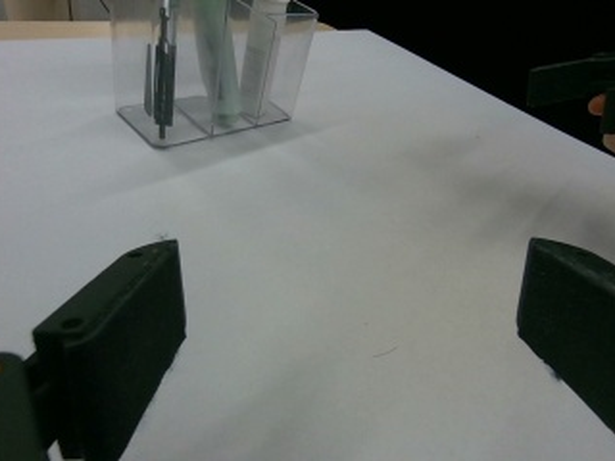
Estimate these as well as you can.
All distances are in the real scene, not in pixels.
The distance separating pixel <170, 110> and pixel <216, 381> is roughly 17.3 centimetres.
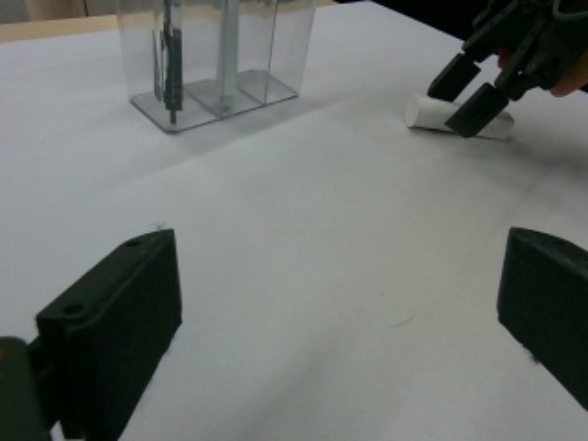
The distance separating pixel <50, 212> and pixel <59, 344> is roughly 17.2 centimetres.
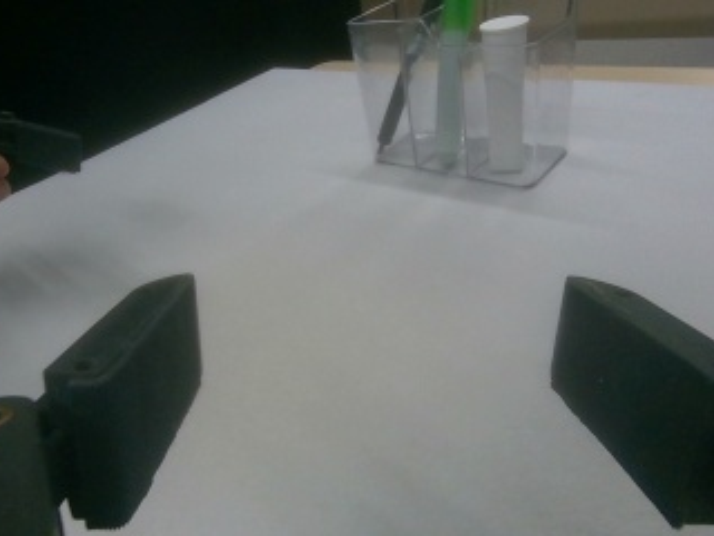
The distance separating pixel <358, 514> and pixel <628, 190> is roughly 23.5 centimetres.
